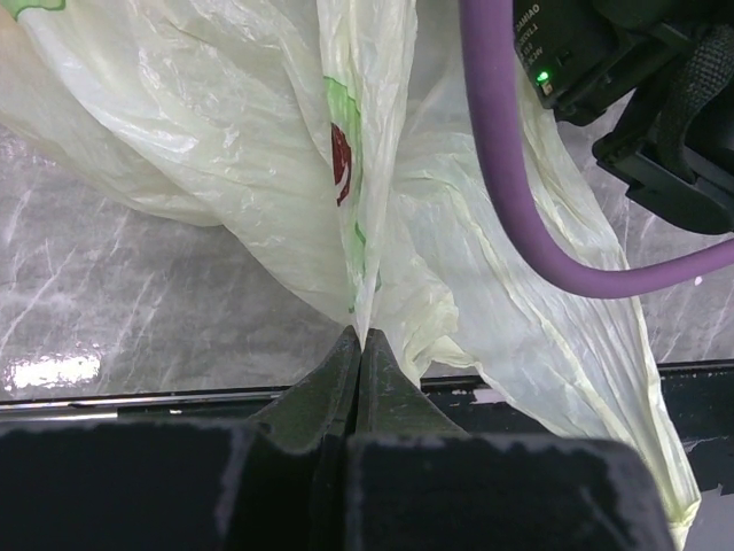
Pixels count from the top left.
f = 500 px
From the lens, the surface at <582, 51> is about 170 mm away.
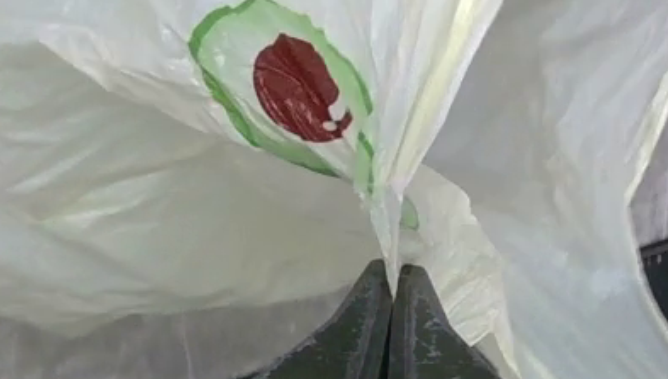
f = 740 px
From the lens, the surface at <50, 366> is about 365 mm away.
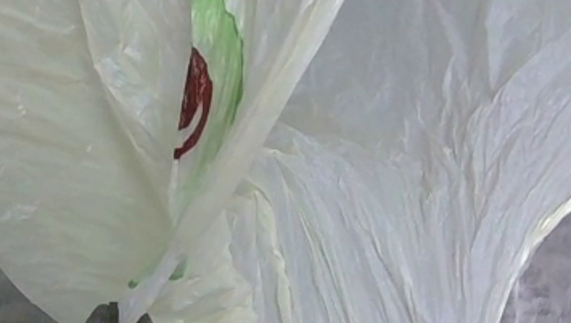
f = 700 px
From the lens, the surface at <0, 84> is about 178 mm away.
